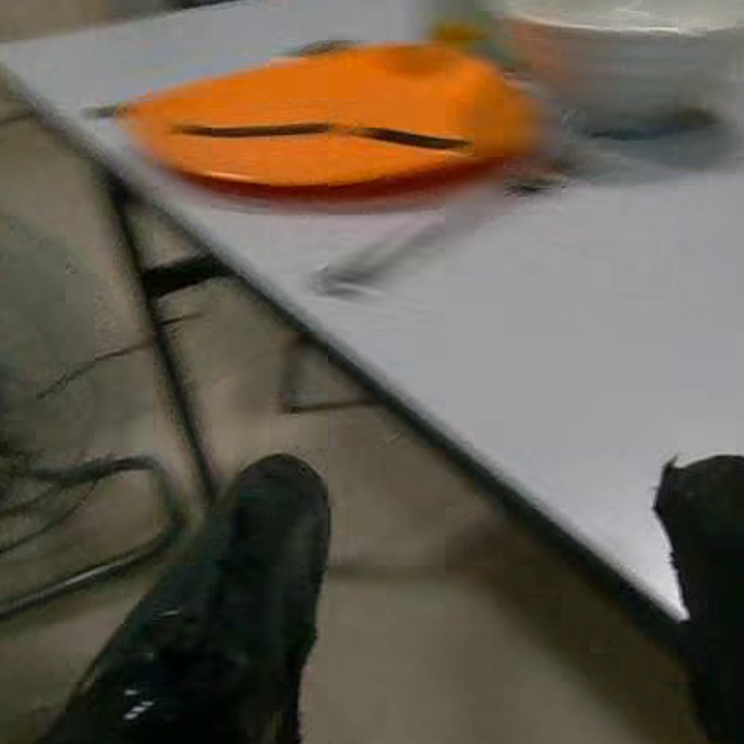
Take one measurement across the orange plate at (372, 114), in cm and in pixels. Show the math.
True size ≈ 22.4 cm
Opposite edges: (131, 135), (529, 101)
Size in the image = √((529 − 131)² + (135 − 101)²) = 399 px
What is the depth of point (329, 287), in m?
0.309
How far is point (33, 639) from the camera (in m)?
0.972
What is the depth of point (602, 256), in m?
0.330
